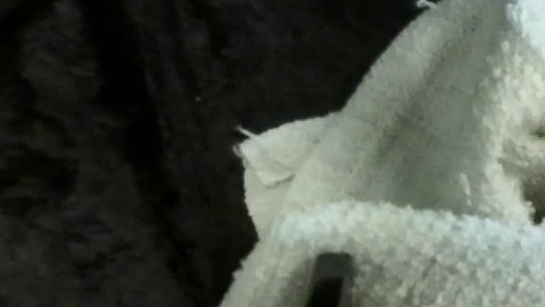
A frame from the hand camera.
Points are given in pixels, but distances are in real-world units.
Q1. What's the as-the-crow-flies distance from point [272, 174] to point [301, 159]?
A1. 0.9 centimeters

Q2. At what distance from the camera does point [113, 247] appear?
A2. 19.9 centimeters

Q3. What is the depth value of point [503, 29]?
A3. 16.6 centimeters

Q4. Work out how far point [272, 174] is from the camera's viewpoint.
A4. 19.8 centimeters

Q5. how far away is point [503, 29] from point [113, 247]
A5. 11.7 centimeters

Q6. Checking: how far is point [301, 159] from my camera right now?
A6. 19.8 centimeters

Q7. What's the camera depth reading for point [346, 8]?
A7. 19.5 centimeters

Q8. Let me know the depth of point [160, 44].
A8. 19.4 centimeters

